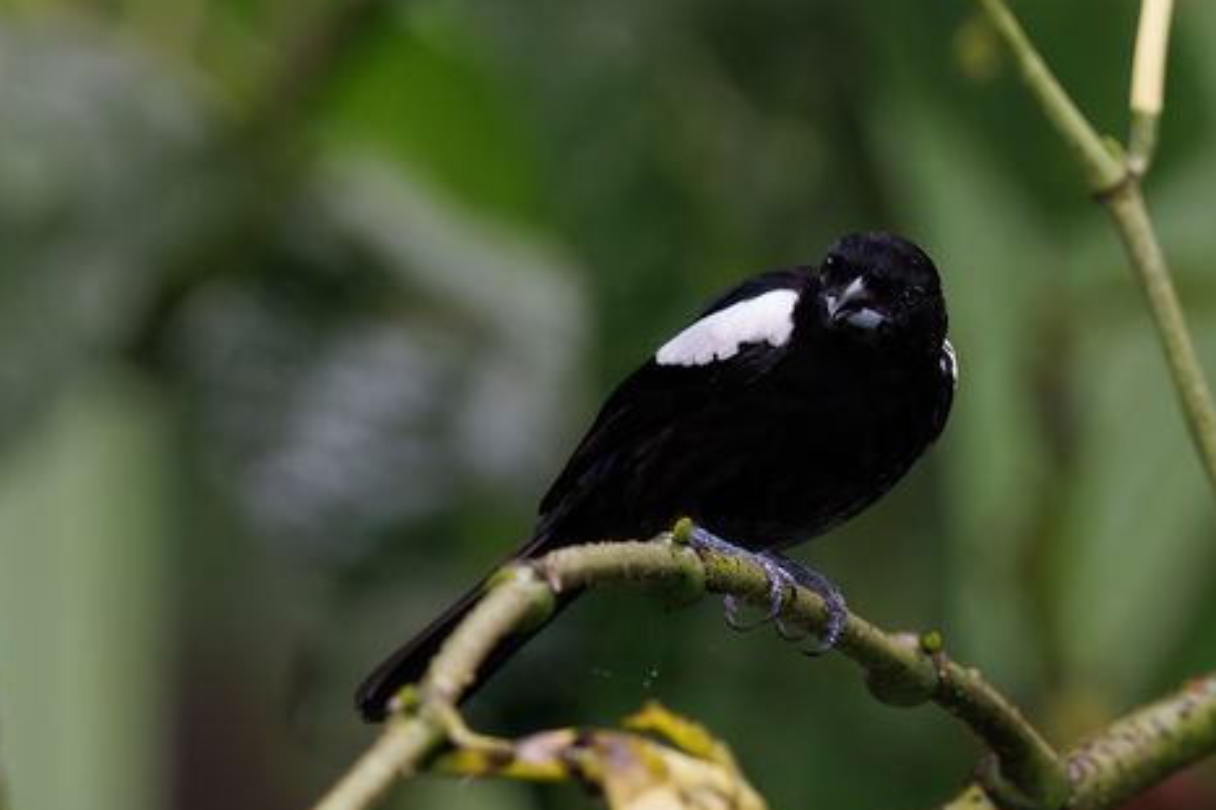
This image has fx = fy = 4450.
What distance separates the bird perched on branch at column 751, row 428 from the camera?
A: 41.7 inches B: 29.5 inches
=> B: 29.5 inches
The surface at column 634, row 235 further away than the surface at column 910, row 371?
A: Yes B: No
=> A: Yes
From the camera's viewpoint, is the surface at column 561, row 696 closer in than the green branch at column 1178, row 740?
A: No B: Yes
=> A: No
How far into the scene is the surface at column 829, row 365, counting from the camera?
A: 14.0 inches B: 29.5 inches
=> B: 29.5 inches
What's the length of the vector from the green branch at column 1178, row 740 to the bird perched on branch at column 751, row 428?
A: 5.0 inches B: 10.8 inches
=> A: 5.0 inches
If you stretched a string from the surface at column 561, row 696 straight to the surface at column 634, row 235, how long would it be?
A: 4.0 inches B: 5.9 inches C: 1.9 inches D: 2.7 inches
=> A: 4.0 inches
The surface at column 829, row 365 and the surface at column 910, row 371: distance? Give it in inches.
=> 0.5 inches
